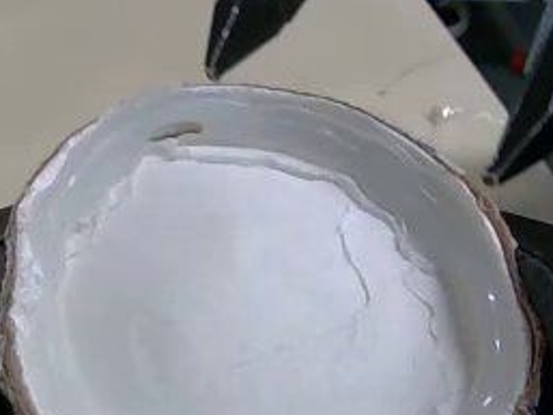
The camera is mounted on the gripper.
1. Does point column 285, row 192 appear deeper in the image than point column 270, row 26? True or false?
false
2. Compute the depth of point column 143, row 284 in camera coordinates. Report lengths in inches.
3.2 in
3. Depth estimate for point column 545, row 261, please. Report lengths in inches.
3.2 in
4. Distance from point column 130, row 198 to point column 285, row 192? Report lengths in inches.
0.6 in
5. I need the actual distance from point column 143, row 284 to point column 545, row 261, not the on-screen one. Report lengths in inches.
1.5 in
